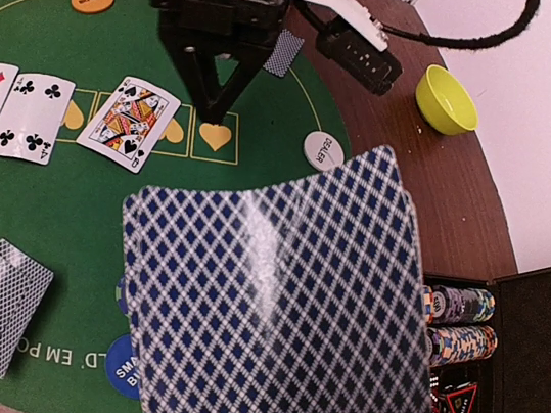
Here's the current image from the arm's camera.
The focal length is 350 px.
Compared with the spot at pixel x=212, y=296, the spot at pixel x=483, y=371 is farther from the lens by 10.1 inches.
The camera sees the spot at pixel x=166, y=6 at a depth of 5.7 inches.
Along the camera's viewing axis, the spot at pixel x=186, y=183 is 11.0 inches out.
